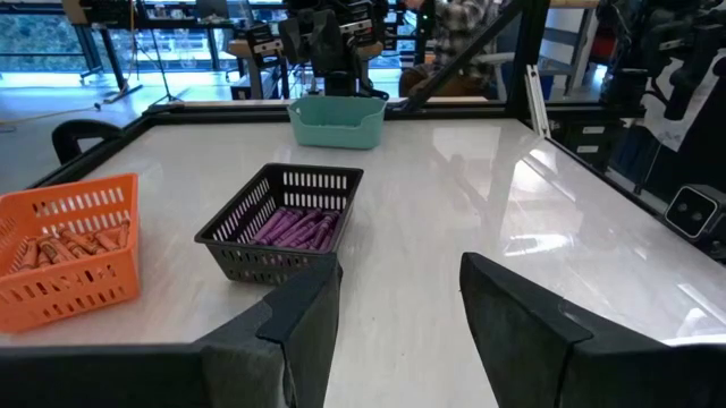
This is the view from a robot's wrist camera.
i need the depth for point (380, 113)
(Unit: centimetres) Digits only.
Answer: 60.0
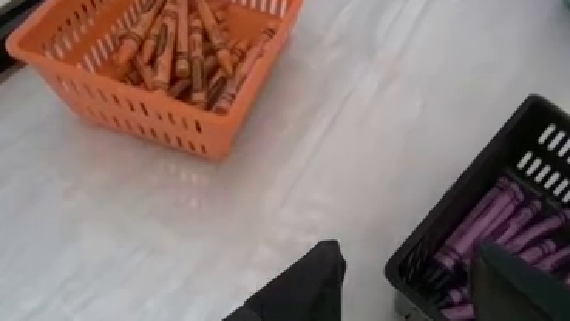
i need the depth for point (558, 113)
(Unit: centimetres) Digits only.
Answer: 27.4
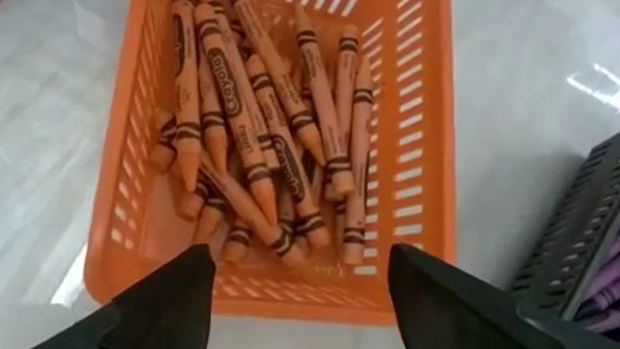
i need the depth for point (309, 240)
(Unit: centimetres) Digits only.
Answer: 18.0
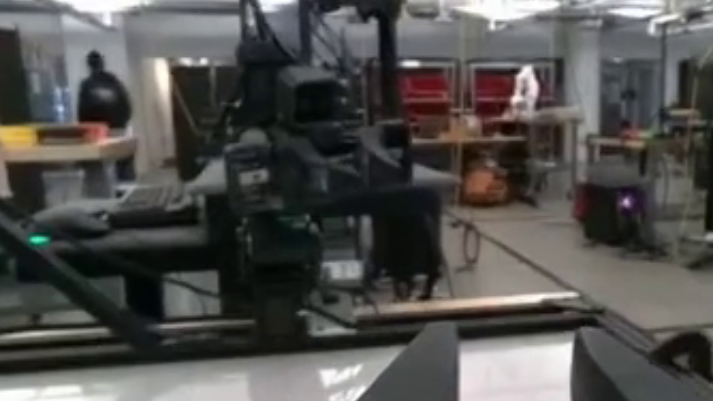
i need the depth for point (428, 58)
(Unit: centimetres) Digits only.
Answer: 568.7
